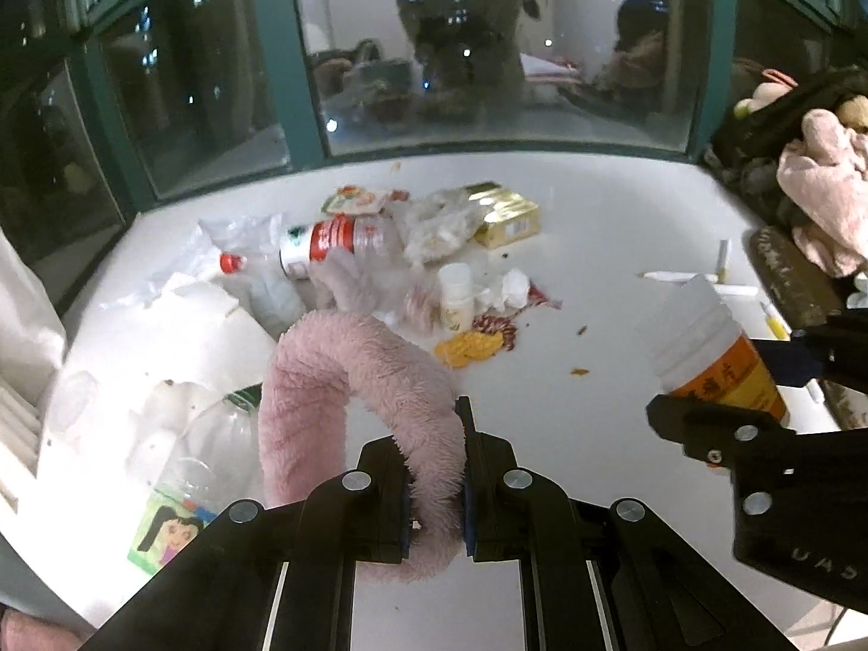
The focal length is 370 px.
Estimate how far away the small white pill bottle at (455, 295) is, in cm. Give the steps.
Physical size: about 6.3 cm
Edges: (453, 262), (459, 330)
Size in the image = sqrt((459 - 453)^2 + (330 - 262)^2) = 68 px
Depth = focal length * physical size / size in the image = 370 * 6.3 / 68 = 34.3 cm
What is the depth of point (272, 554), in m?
0.062
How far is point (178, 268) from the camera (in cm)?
45.9
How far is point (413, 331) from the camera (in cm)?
35.1
